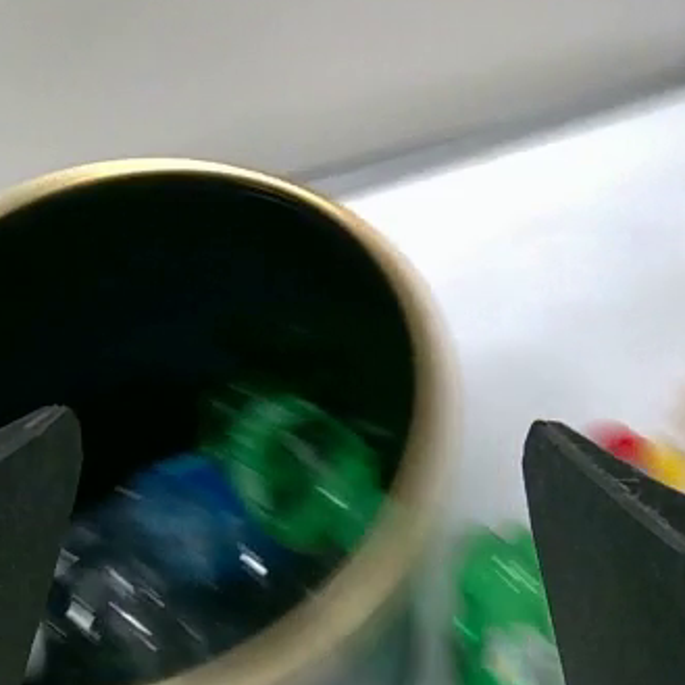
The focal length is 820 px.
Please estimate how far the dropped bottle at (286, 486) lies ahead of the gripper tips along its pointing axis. 11.0 cm more.
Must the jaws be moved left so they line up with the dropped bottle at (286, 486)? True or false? true
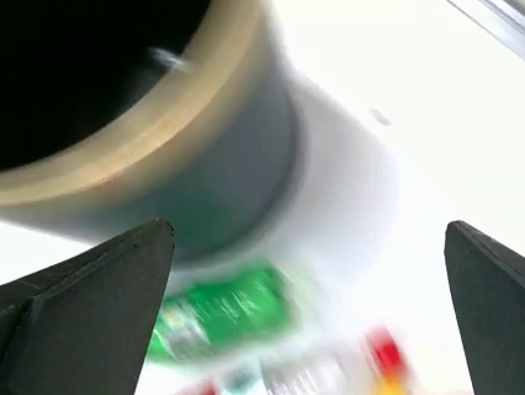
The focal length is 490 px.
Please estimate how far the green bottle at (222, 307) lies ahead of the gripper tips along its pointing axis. 7.7 cm more.
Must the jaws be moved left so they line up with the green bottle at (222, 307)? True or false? true
